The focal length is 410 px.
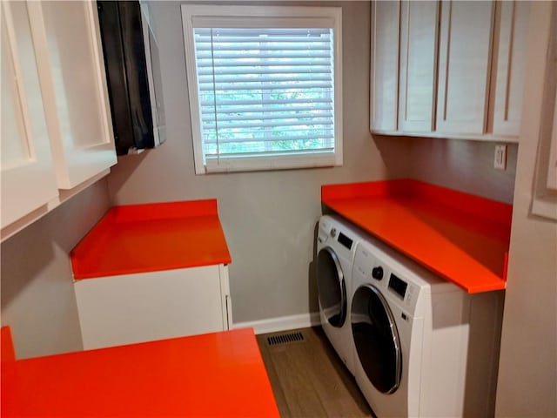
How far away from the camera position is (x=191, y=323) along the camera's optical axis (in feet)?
5.95

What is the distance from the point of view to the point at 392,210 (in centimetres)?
248

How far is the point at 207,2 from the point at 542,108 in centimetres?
190

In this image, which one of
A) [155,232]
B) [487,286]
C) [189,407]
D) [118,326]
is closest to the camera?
[189,407]

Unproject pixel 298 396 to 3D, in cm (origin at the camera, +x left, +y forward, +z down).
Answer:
(-11, 225, 104)

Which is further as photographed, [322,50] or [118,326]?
[322,50]

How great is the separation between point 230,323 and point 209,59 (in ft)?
5.10

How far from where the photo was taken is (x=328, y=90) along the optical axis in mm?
2639

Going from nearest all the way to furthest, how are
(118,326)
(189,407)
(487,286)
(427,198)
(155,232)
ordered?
(189,407), (487,286), (118,326), (155,232), (427,198)

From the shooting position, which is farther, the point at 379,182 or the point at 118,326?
the point at 379,182

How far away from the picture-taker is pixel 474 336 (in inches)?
64.7

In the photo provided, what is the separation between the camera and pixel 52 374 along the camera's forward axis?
39.0 inches

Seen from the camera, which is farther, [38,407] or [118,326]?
[118,326]

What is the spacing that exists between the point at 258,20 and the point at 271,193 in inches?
42.1

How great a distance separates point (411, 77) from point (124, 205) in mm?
1838

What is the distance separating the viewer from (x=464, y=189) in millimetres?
2369

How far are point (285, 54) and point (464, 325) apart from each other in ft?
5.99

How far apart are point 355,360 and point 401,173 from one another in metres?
1.36

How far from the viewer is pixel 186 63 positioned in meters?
2.41

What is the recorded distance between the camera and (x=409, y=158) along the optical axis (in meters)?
2.86

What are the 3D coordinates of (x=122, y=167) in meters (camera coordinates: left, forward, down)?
(0.96, 2.48, -0.25)

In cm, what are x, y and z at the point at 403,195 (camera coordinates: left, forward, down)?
(-89, 289, -10)

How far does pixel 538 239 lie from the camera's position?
1256mm
